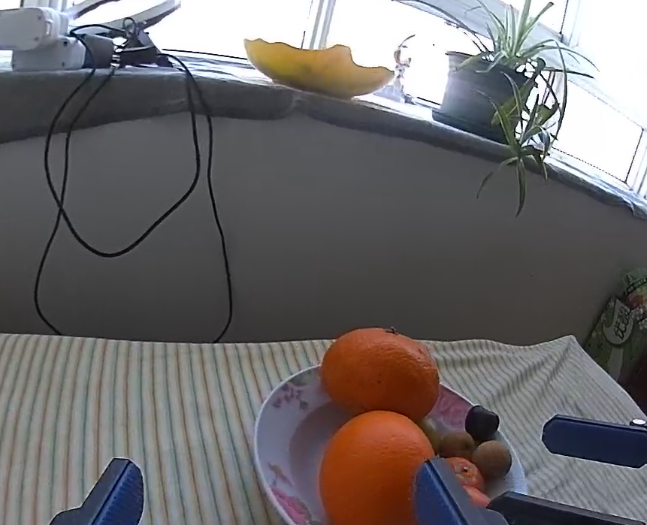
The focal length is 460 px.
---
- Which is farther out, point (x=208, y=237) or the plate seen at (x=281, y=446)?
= point (x=208, y=237)
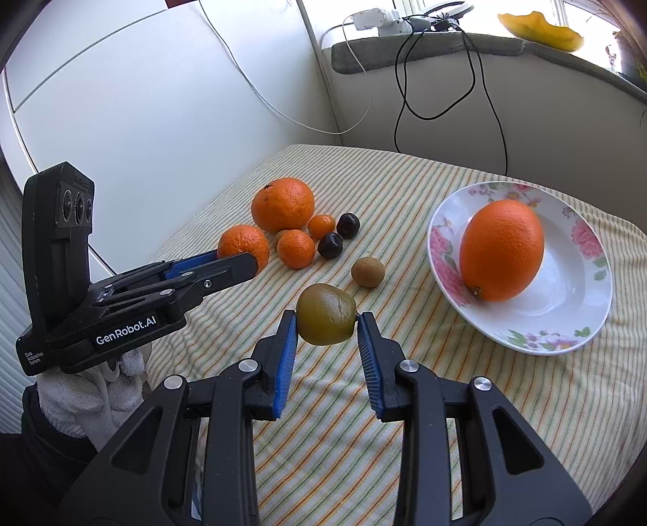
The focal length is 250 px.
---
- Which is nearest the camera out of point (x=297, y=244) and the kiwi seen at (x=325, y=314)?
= kiwi seen at (x=325, y=314)
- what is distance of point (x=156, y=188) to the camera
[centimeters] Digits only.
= 33.7
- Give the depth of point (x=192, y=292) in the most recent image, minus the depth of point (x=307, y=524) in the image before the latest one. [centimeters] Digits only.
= -8.3
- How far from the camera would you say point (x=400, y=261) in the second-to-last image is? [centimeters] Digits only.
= 62.3
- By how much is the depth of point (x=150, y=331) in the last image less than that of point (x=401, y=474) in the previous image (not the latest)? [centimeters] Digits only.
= 11.0
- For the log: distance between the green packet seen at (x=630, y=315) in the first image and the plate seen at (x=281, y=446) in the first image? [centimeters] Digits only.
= 82.2
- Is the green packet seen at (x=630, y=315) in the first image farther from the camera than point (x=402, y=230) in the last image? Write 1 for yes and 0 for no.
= 1
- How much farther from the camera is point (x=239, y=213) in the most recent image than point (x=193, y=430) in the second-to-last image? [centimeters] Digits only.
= 8.3
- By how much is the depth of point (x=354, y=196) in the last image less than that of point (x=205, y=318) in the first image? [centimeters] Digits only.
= 26.7
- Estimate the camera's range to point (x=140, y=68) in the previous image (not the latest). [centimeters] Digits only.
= 46.4
